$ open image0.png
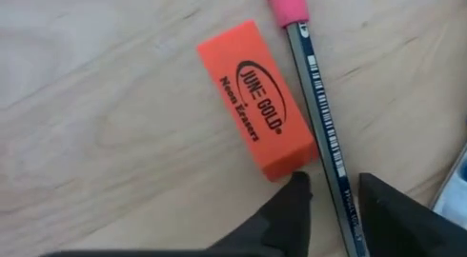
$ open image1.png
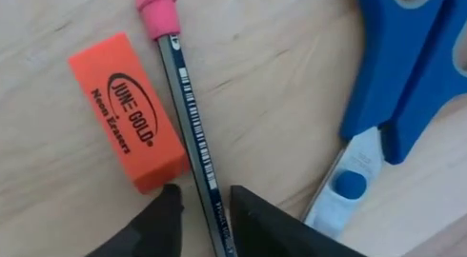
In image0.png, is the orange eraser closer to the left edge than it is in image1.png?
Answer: no
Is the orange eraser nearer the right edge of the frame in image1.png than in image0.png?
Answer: no
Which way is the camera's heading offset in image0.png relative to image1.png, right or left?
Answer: left
